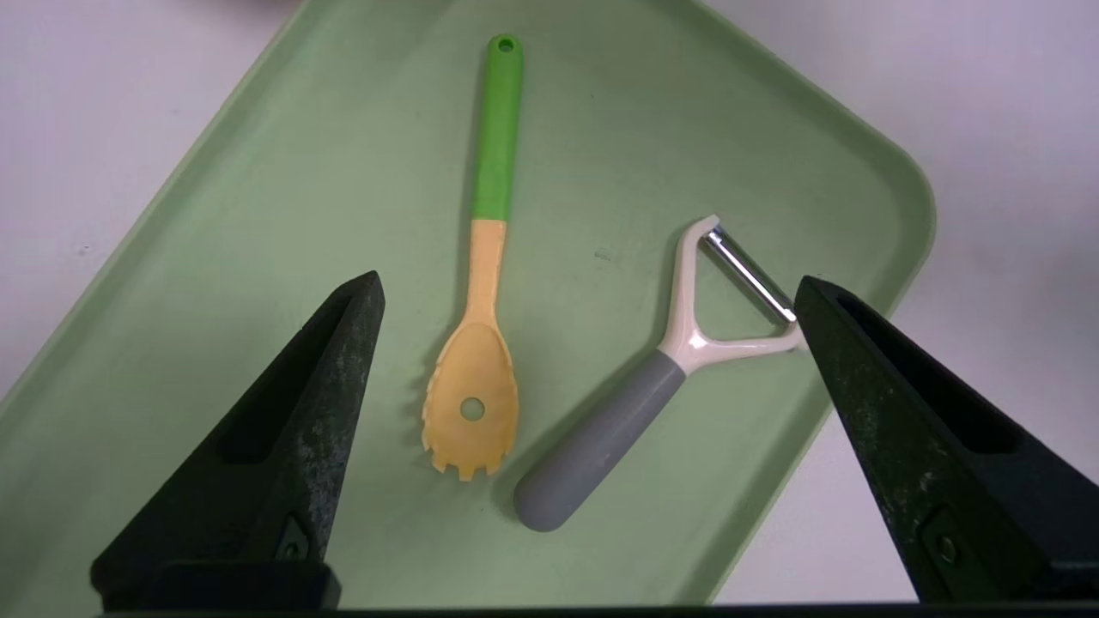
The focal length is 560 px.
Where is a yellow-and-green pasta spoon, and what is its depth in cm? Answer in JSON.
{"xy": [486, 282], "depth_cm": 21.6}
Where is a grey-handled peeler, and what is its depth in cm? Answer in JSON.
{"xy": [639, 387], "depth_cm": 21.6}
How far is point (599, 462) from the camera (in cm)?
21.1
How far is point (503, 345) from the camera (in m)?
0.215
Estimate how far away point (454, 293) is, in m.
0.228
